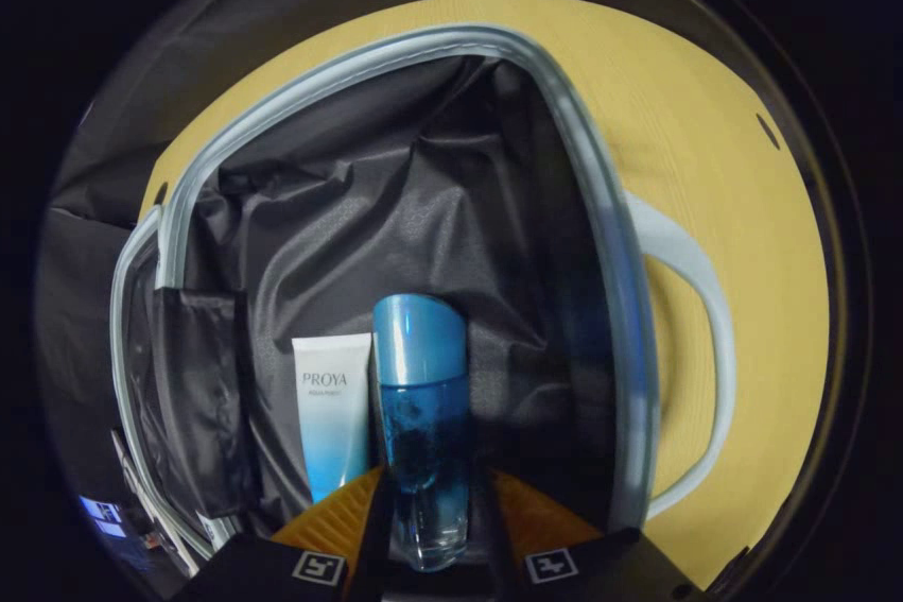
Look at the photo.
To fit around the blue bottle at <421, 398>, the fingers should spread 3.6 centimeters.
